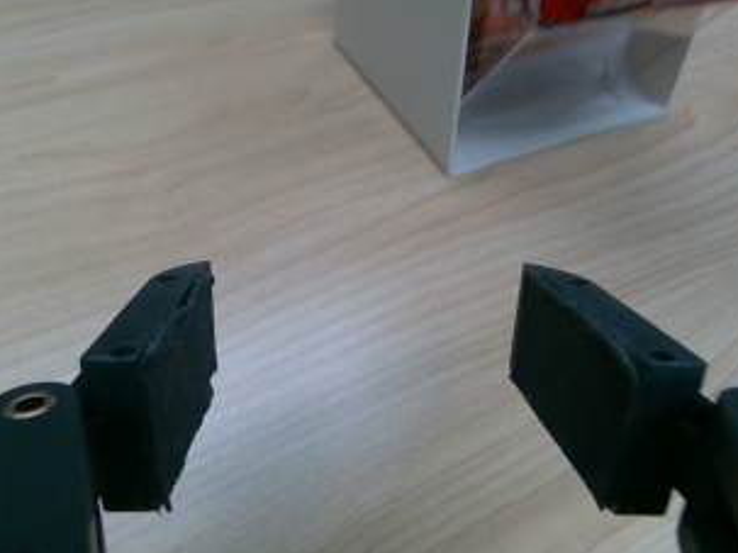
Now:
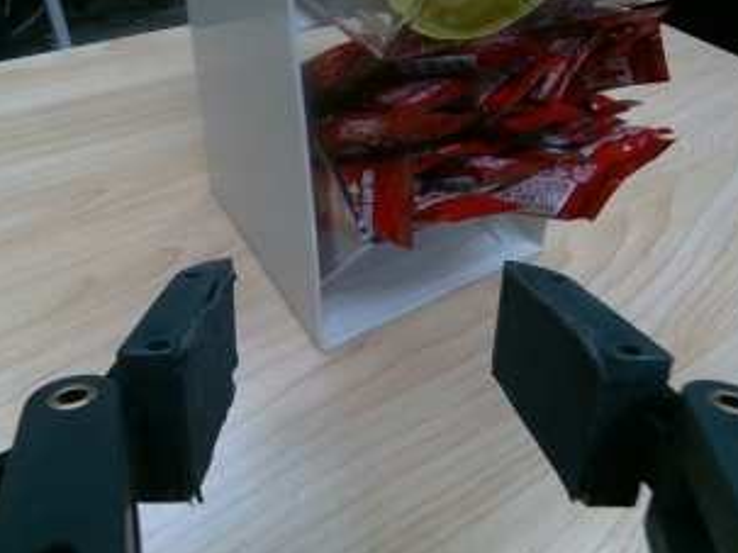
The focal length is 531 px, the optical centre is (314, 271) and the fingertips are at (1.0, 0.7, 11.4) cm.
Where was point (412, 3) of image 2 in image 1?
out of view
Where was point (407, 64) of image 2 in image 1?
out of view
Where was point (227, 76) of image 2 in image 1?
out of view
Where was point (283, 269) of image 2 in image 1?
[413, 105]
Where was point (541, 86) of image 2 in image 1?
out of view
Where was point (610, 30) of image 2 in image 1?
out of view
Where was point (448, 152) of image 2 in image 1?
out of view
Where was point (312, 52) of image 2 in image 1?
out of view
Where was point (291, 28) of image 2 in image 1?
out of view
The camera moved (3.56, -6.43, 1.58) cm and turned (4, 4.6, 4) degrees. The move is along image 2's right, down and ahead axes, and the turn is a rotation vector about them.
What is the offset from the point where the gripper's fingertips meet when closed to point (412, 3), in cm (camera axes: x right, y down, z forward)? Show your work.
Same point in image 1: out of view, so can't triangulate
Depth by eye ~ 12.9 cm
Right of the camera = (x - centre x) * depth / focal length = (412 - 314) * 12.9 / 531 = 2.4 cm
Down from the camera = (y - centre y) * depth / focal length = (3 - 271) * 12.9 / 531 = -6.5 cm
From the fingertips = (right, down, depth) - fingertips = (2.4, -6.5, 12.9) - (1.0, 0.7, 11.4) = (1.4, -7.2, 1.5) cm
Is that point where the fingertips would close? no
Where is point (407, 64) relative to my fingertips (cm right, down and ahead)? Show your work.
Same point in image 1: out of view, so can't triangulate
Depth by eye ~ 16.5 cm
Right of the camera = (x - centre x) * depth / focal length = (407 - 314) * 16.5 / 531 = 2.9 cm
Down from the camera = (y - centre y) * depth / focal length = (64 - 271) * 16.5 / 531 = -6.4 cm
From the fingertips = (right, down, depth) - fingertips = (2.9, -6.4, 16.5) - (1.0, 0.7, 11.4) = (1.9, -7.1, 5.1) cm
Is that point where the fingertips would close? no
